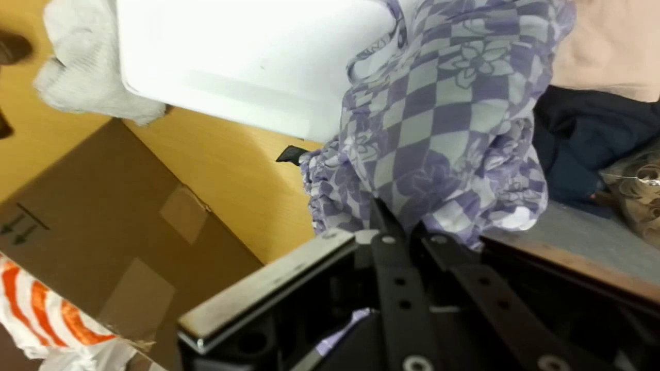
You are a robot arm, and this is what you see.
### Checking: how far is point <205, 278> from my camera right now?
The camera is 54.1cm from point <205, 278>.

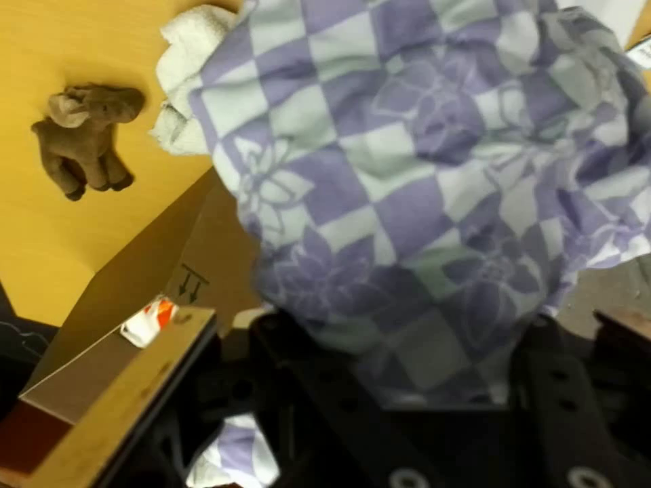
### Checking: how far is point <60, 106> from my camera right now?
The camera is 61.1cm from point <60, 106>.

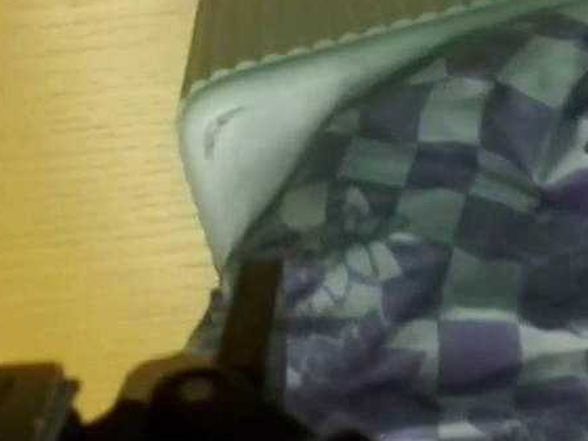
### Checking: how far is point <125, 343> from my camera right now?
The camera is 44.6cm from point <125, 343>.

